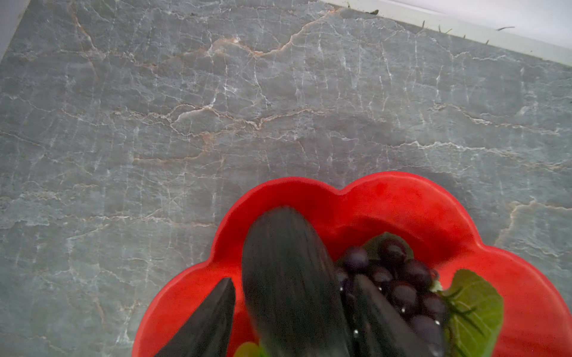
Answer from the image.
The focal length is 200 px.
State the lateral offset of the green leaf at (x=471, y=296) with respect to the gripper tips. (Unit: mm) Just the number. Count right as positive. 104
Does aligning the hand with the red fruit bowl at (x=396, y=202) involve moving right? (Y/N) Y
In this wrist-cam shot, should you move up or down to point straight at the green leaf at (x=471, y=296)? down
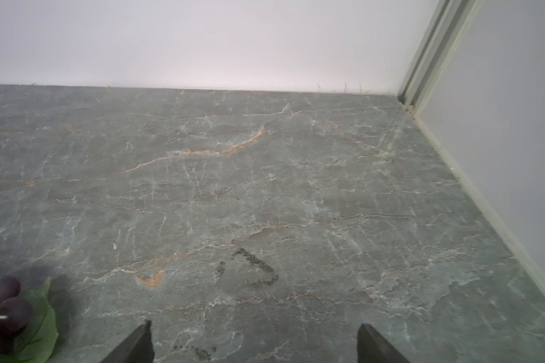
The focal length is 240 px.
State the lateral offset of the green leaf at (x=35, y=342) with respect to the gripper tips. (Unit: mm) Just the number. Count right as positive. -135
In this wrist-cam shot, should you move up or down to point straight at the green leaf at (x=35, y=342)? down
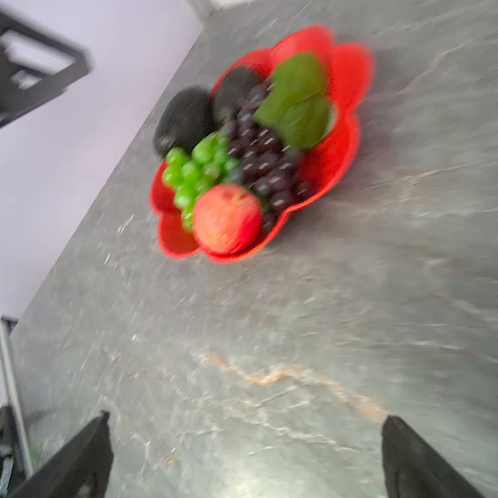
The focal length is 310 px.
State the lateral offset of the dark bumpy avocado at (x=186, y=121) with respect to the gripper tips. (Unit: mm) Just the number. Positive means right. -59
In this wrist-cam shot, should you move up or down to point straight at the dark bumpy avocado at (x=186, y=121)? up
